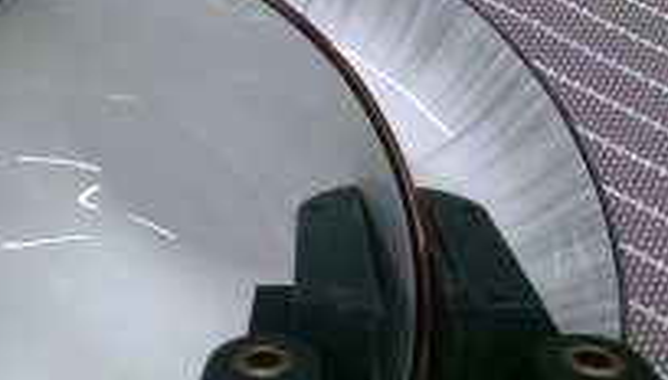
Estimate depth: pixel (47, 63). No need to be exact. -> 11 cm.
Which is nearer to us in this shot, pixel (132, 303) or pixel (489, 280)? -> Pixel (489, 280).
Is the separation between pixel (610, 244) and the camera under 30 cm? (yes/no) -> Yes.
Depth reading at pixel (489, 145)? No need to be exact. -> 16 cm.
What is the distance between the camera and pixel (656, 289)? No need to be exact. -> 17 cm.
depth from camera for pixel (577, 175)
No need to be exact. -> 15 cm.
